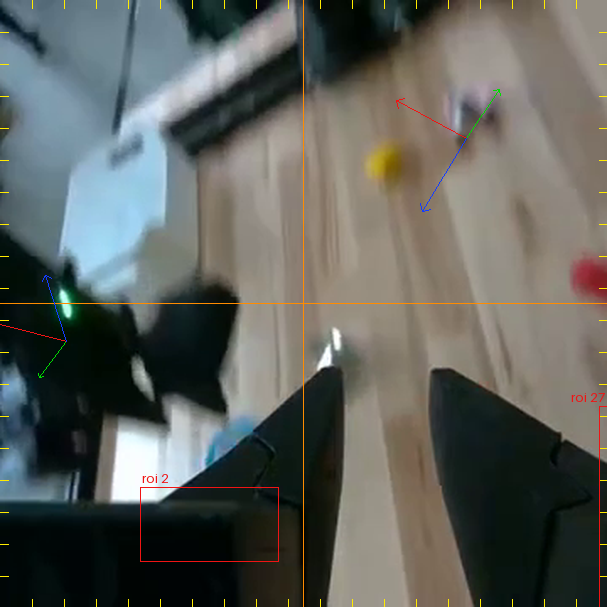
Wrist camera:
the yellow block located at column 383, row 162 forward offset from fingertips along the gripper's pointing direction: 396 millimetres
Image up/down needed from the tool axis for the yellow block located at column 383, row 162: Up
